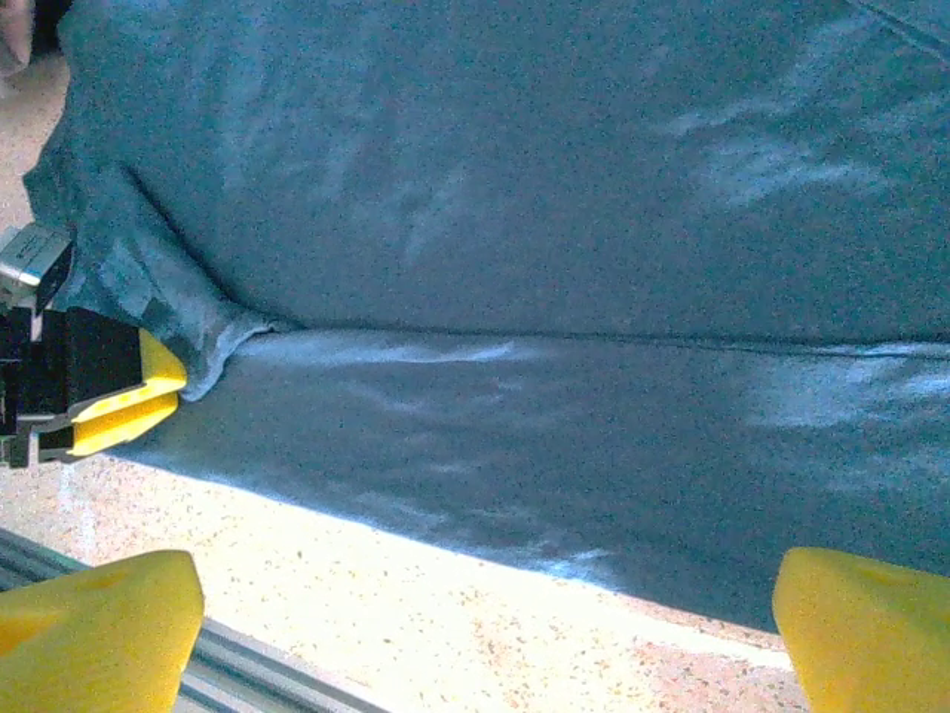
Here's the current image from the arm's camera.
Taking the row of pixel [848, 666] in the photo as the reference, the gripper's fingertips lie above it.
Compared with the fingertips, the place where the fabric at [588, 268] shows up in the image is higher.
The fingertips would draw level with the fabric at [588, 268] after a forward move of 7.3 in.
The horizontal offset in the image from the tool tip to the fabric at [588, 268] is 1.9 in to the right.
